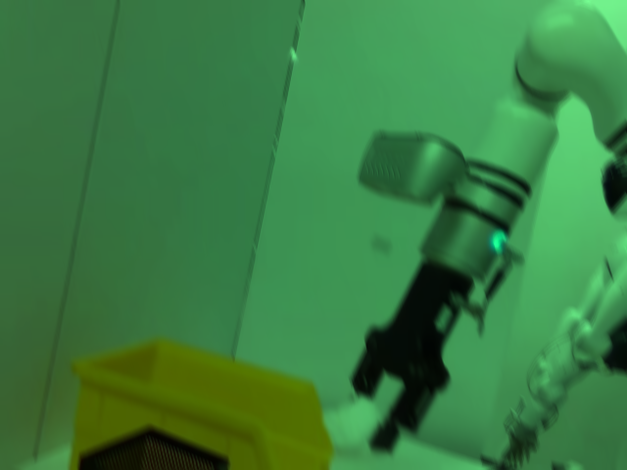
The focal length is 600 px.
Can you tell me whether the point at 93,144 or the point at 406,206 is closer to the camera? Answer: The point at 93,144
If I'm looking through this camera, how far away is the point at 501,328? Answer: Approx. 85.2 cm
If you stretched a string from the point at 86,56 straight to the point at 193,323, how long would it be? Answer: Approx. 40.4 cm
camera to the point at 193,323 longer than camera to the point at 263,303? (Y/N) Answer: N
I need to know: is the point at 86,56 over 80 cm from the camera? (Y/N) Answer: N
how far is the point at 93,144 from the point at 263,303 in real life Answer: Approx. 45.4 cm
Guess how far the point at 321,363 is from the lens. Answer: Approx. 92.8 cm
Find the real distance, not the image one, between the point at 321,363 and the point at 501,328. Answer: Approx. 27.2 cm
